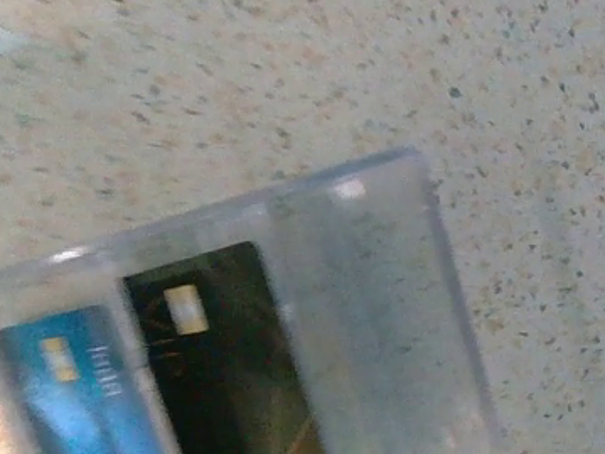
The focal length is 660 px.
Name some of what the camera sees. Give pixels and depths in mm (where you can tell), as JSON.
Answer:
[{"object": "blue card", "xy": [76, 419], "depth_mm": 163}, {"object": "black card", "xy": [238, 402]}, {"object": "clear tray", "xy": [380, 368]}]

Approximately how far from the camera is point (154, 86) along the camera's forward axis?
0.190 metres

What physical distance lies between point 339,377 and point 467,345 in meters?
0.040

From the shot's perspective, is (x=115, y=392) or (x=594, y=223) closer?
(x=115, y=392)

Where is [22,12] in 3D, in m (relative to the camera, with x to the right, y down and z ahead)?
(-0.073, -0.056, 0.188)

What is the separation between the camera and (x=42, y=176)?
0.189 m

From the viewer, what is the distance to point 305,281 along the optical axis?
192mm

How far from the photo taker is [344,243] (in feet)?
0.632

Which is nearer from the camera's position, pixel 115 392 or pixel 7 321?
pixel 115 392

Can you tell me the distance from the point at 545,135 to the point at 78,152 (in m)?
0.134

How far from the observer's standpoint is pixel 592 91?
0.196m

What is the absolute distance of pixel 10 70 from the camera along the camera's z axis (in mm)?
188

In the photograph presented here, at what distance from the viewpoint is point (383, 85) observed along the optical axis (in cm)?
19.3

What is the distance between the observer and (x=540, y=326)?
19.6cm

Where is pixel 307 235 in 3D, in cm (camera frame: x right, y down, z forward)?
(0.2, 0.3, 19.2)

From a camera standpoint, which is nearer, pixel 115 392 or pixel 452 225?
pixel 115 392

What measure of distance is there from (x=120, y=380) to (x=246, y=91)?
0.087 m

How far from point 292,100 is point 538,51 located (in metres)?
0.075
